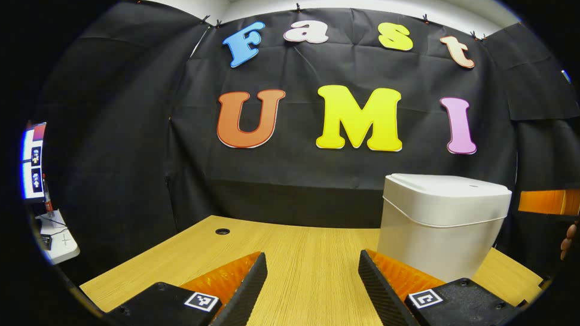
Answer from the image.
depth order pixel [333, 296] vs the white garbage bin seen at [439, 237] - farther = pixel [333, 296]
sensor-to-pixel [295, 42] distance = 71 centimetres
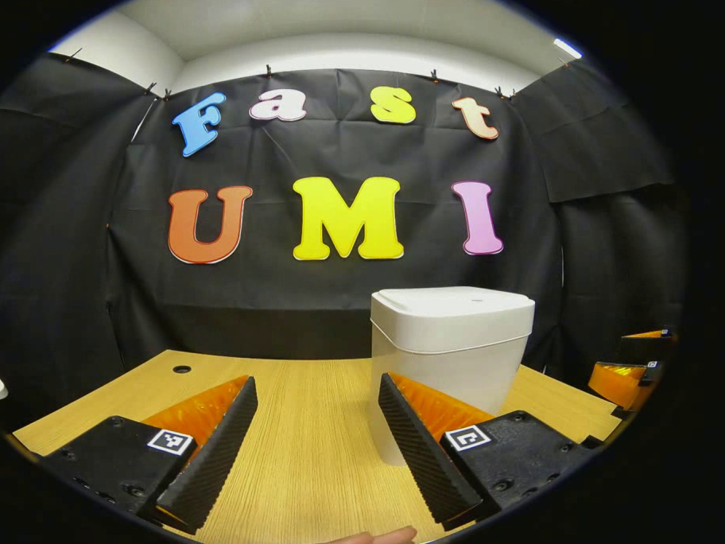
depth order the white bin seen at [450, 355] vs pixel [338, 257] - farther = pixel [338, 257]
sensor-to-wooden tabletop seen at [307, 460] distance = 26 centimetres
